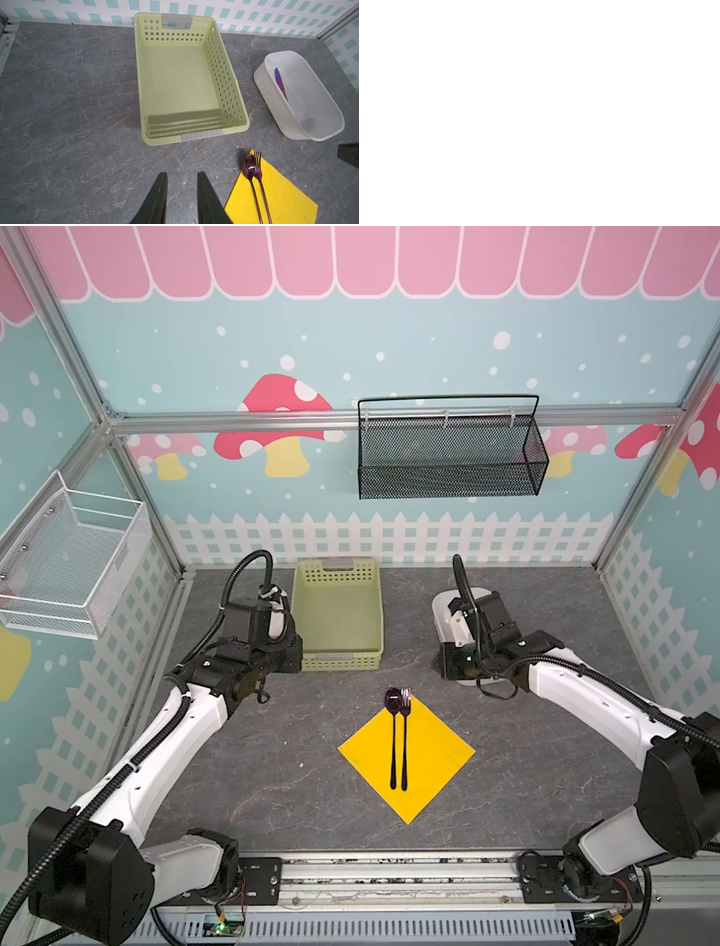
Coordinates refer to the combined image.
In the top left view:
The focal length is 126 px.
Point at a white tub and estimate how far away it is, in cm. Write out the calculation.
Pixel: (262, 81)
Edges: (272, 114), (321, 82)
Span in pixels = √((321 − 272)² + (114 − 82)²) = 59 px
Real span ≈ 16.6 cm
Depth = focal length × real span ÷ span in pixels = 126 × 16.6 ÷ 59 = 35.5 cm
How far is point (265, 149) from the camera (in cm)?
33.3
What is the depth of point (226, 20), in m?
0.47
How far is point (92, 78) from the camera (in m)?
0.31
